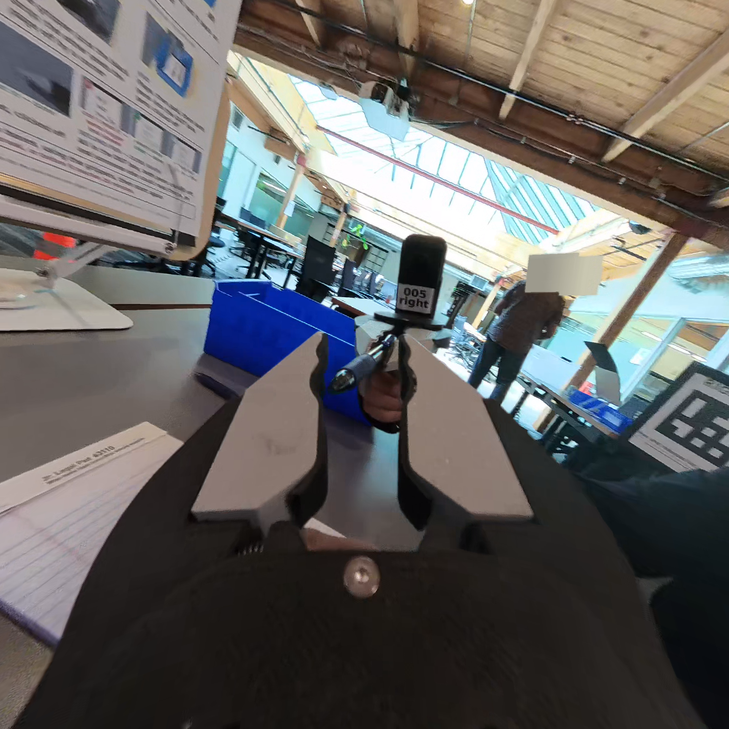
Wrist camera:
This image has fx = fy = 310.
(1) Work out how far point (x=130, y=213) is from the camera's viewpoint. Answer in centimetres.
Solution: I'd estimate 32.3 cm.
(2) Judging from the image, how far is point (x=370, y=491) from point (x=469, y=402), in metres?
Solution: About 0.250 m apart.
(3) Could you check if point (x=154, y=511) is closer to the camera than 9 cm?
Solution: yes
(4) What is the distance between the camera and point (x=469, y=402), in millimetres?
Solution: 93 mm or so.
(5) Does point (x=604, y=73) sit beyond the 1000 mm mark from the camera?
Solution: yes
